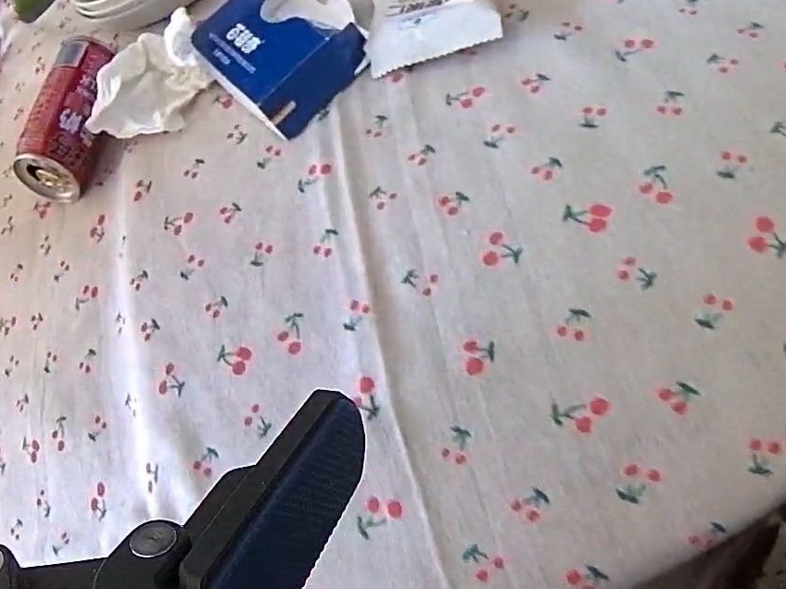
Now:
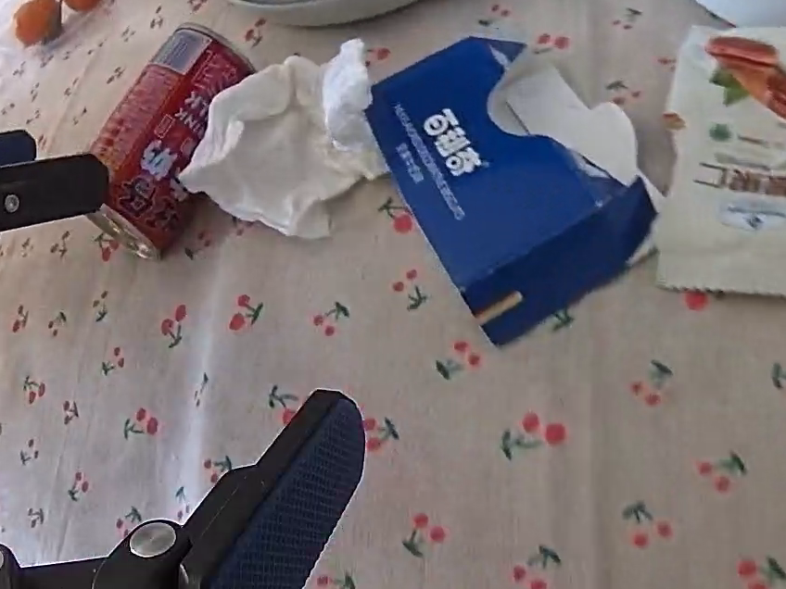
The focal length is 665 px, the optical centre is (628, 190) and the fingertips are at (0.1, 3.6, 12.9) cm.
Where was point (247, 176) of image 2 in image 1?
[128, 112]
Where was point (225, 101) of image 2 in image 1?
[106, 71]
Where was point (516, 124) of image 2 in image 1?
[278, 17]
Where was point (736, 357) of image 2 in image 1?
[423, 98]
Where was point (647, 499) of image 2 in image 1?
[381, 184]
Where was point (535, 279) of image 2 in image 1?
[301, 90]
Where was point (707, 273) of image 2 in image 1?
[397, 59]
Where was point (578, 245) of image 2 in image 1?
[324, 67]
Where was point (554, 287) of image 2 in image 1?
[314, 94]
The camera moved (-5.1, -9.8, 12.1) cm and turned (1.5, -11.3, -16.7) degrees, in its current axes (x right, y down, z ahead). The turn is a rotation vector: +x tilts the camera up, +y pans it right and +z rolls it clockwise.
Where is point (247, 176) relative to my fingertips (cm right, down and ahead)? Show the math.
Same point in image 1: (128, 112)
Lens distortion: too large to triangulate
Estimated depth ≈ 21.4 cm
Right of the camera ≈ -13.9 cm
Down from the camera ≈ -0.5 cm
From the fingertips = (right, down, depth) - fingertips = (-13.9, -0.5, 21.4) - (0.1, 3.6, 12.9) = (-14.0, -4.1, 8.5) cm
Would the fingertips close on that exact spot? no
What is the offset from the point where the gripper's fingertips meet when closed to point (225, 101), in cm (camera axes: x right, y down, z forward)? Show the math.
Same point in image 1: (106, 71)
Lens distortion: too large to triangulate
Estimated depth ≈ 20.9 cm
Right of the camera ≈ -14.7 cm
Down from the camera ≈ -3.3 cm
From the fingertips = (right, down, depth) - fingertips = (-14.7, -3.3, 20.9) - (0.1, 3.6, 12.9) = (-14.8, -6.9, 8.0) cm
Would the fingertips close on that exact spot? no
